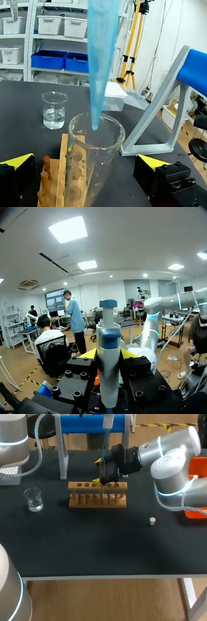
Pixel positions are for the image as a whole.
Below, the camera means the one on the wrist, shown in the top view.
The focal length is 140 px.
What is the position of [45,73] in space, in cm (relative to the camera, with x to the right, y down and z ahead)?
(-83.8, -44.7, 190.0)

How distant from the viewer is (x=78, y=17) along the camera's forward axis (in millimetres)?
1753

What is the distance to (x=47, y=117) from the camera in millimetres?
329

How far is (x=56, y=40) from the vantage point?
1.96 m

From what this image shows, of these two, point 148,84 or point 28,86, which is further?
point 148,84

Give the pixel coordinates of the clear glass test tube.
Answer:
[86,184]

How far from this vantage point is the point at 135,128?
0.30 meters

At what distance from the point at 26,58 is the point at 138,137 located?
1717 mm

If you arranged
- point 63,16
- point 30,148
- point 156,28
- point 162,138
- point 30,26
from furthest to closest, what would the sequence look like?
point 156,28 → point 63,16 → point 30,26 → point 162,138 → point 30,148

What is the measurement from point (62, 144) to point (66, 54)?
1.91 m

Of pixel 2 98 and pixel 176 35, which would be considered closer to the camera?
pixel 2 98

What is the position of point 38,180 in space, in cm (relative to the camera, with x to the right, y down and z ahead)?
(-11.4, 14.1, 20.6)

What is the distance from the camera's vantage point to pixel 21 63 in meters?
1.60

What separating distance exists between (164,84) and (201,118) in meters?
1.25

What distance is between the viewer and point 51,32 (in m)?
1.41

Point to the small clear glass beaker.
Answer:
[54,110]

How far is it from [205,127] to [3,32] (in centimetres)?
262.0

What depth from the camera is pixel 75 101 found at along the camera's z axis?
509 mm

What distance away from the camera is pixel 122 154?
0.31 meters
